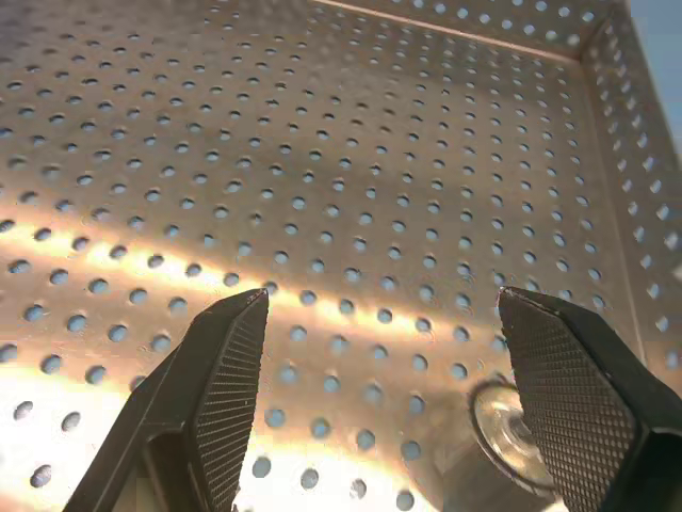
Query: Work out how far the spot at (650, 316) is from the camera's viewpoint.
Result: Estimated at 21.8 cm.
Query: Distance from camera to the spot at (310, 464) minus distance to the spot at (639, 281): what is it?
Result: Roughly -6.6 cm.
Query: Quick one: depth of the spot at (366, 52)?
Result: Maybe 30.6 cm.
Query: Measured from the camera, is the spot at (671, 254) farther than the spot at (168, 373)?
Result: Yep.
